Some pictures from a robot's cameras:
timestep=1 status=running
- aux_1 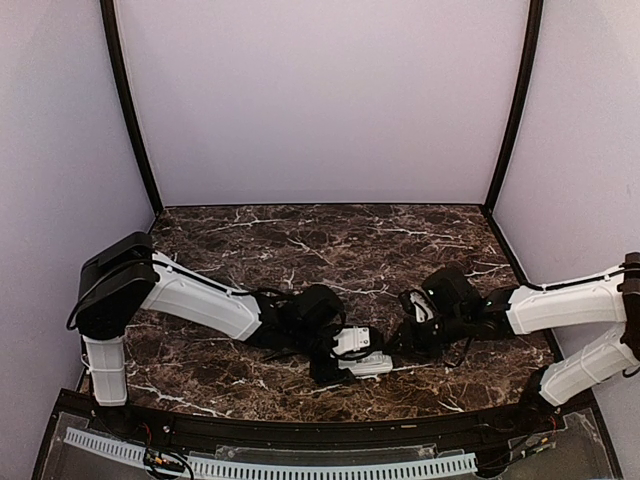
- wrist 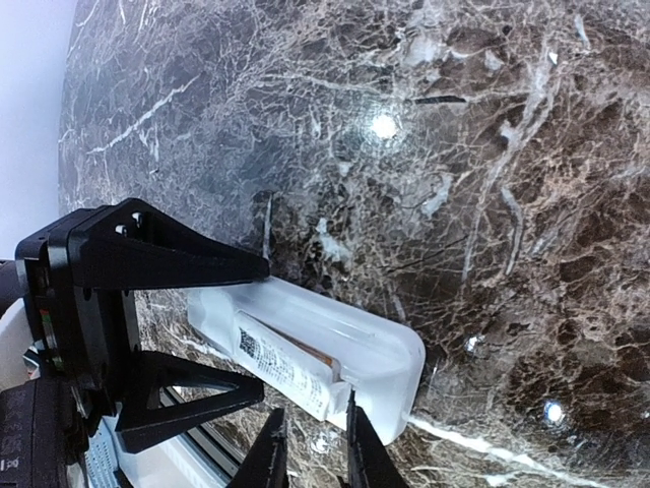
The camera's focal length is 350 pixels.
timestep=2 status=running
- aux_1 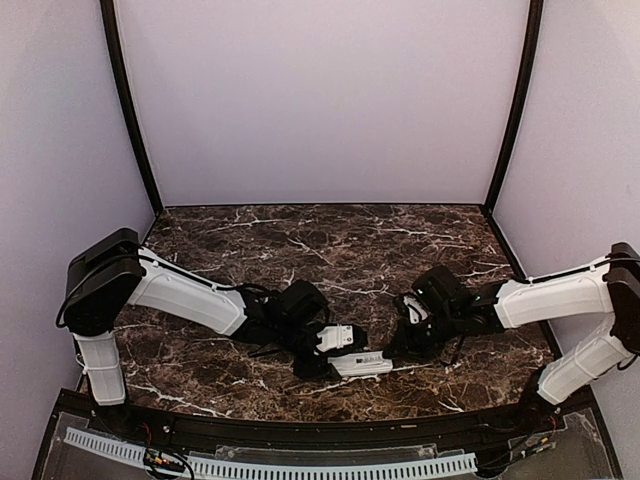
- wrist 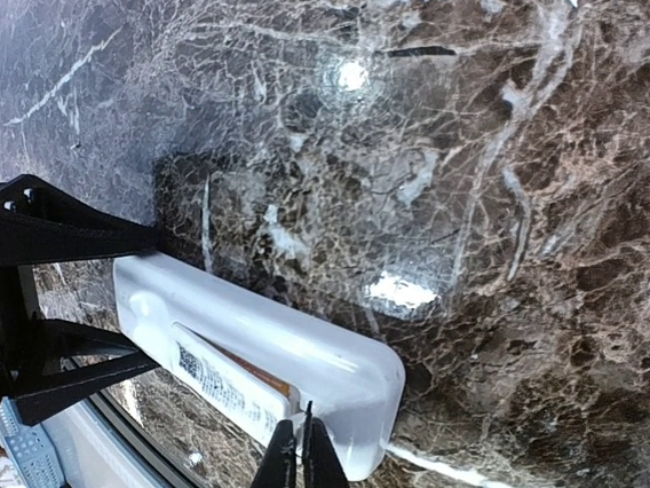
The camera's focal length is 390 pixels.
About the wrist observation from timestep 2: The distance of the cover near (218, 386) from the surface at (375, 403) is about 5.1 cm.
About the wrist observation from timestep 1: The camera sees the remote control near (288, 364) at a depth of 12.3 cm.
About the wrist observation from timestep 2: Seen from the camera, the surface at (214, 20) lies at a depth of 11.6 cm.
